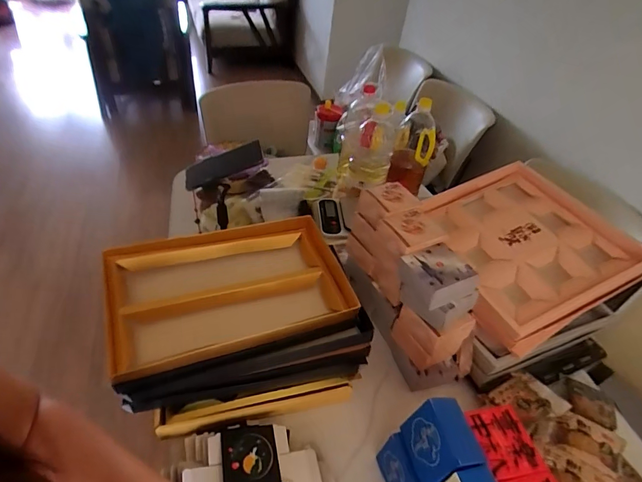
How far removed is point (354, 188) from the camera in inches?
40.95

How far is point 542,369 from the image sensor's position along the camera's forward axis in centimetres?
79.6

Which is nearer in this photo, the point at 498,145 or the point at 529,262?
the point at 529,262

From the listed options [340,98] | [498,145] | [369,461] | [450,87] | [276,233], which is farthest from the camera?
[340,98]

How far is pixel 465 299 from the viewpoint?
656mm

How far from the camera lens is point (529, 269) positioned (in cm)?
76.8

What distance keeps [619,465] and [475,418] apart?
26.8 cm

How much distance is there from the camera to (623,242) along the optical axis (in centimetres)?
80.6

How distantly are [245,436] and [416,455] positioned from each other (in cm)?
25.6

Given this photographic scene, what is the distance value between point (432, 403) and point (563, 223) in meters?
0.488

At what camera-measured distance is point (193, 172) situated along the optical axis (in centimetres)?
75.9

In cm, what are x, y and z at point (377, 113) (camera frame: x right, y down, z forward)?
(13.2, -31.1, 97.1)

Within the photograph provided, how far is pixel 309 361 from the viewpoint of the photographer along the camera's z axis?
64.0cm

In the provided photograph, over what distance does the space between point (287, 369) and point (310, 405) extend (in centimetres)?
8.7

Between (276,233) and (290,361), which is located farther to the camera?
(276,233)

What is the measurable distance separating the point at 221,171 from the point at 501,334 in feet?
1.971

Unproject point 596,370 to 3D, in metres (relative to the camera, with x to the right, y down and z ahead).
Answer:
(0.744, 0.354, 1.157)

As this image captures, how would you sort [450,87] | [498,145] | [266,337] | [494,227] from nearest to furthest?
[266,337], [494,227], [498,145], [450,87]

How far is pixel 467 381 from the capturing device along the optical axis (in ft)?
2.437

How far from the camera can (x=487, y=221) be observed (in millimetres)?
829

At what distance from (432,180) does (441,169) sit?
0.050 m

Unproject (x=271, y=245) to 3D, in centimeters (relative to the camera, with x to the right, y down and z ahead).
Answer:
(-9.9, 0.9, 74.4)

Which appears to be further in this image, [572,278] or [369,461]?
[572,278]
